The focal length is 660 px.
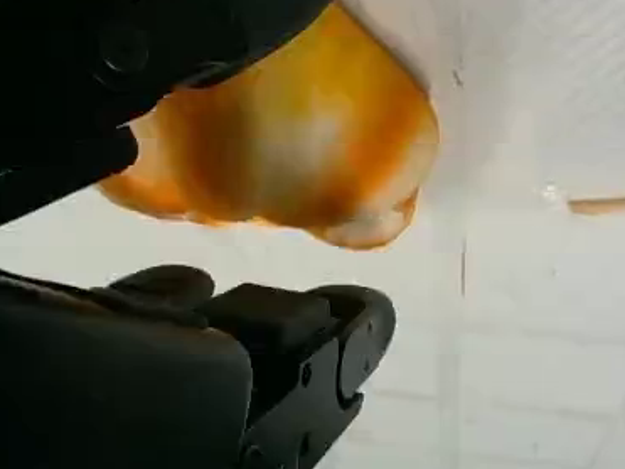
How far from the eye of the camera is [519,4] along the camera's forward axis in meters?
0.158

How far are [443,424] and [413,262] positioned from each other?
0.147 m

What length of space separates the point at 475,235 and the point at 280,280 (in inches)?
2.88

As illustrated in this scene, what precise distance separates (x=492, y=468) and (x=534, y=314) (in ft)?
0.558

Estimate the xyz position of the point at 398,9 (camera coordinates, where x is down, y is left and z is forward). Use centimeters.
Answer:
(-5.7, -2.1, 16.4)

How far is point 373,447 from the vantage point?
0.412 metres

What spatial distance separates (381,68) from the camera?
0.535 ft

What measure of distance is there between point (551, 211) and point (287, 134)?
0.102 metres

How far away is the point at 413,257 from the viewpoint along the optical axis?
0.249 metres

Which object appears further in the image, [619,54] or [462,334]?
[462,334]

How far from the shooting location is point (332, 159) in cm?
16.4

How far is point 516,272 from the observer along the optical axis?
0.806 ft

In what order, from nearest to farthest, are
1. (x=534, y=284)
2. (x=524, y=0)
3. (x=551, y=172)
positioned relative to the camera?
(x=524, y=0), (x=551, y=172), (x=534, y=284)

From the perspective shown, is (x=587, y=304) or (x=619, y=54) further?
(x=587, y=304)

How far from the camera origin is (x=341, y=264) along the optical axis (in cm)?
25.3

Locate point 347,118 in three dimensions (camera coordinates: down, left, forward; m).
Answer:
(-0.028, -0.008, 0.160)

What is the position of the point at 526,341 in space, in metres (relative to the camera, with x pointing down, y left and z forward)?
(0.044, -0.088, 0.283)

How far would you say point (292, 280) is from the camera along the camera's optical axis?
251 millimetres

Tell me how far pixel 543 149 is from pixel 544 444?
219mm

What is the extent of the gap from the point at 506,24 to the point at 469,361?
0.180 meters

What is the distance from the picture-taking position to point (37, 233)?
0.937ft

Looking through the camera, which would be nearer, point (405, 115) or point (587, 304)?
point (405, 115)

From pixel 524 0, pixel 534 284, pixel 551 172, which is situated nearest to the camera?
pixel 524 0
